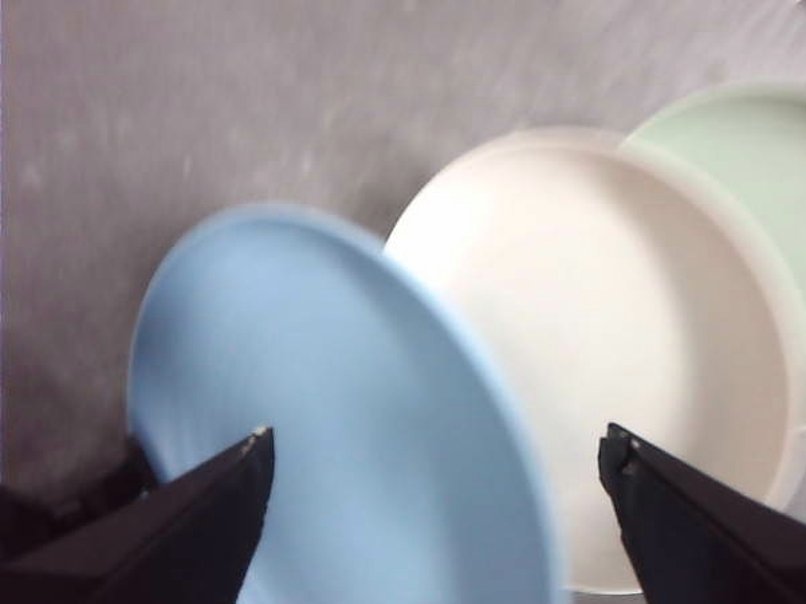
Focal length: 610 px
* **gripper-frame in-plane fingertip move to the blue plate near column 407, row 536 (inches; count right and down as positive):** [-0.4, 2.9]
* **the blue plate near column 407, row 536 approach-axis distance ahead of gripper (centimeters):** 5.8
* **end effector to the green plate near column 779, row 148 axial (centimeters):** 25.3
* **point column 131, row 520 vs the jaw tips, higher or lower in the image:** lower
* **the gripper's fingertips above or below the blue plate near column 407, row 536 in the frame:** above
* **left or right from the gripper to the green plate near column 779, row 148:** right
